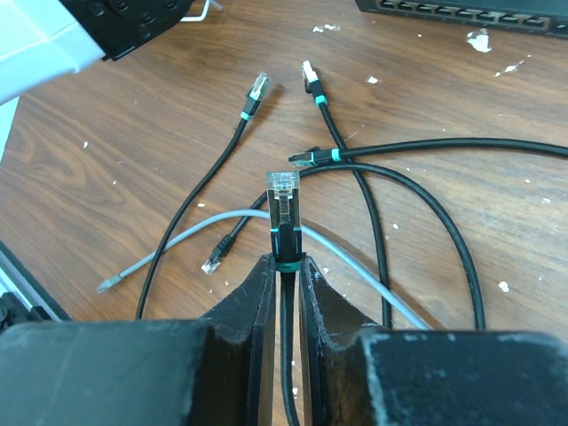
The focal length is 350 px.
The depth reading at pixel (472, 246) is 24.1 centimetres.
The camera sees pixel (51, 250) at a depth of 49.6 centimetres.
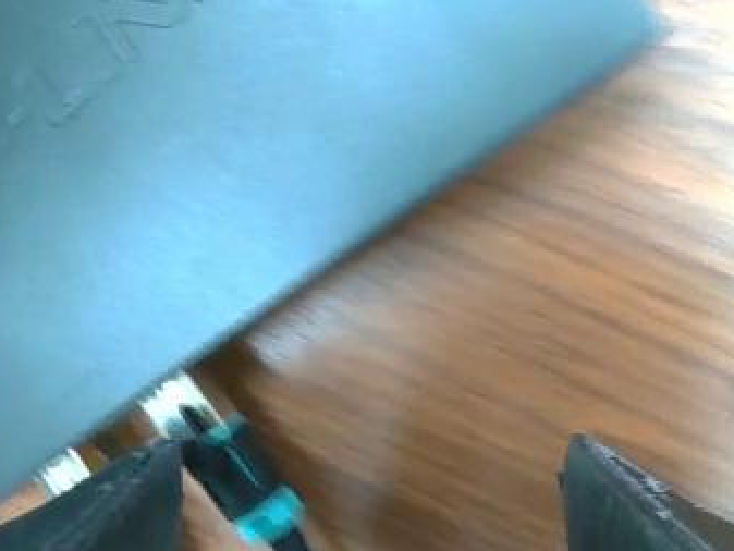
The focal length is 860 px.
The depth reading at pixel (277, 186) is 13.5 centimetres.
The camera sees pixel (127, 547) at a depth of 11.7 centimetres.
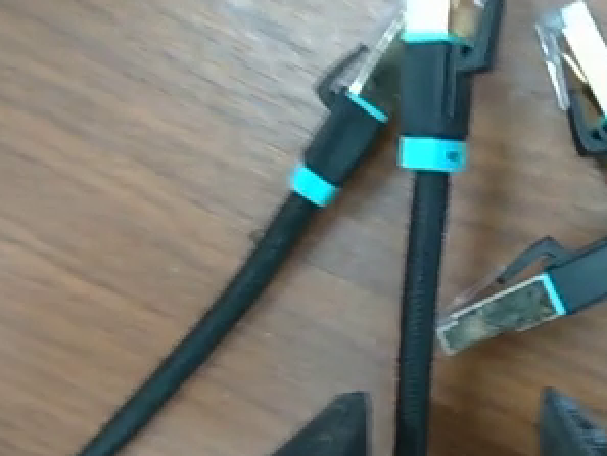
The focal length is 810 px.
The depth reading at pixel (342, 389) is 17.1 centimetres.
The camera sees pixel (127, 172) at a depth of 18.4 centimetres.
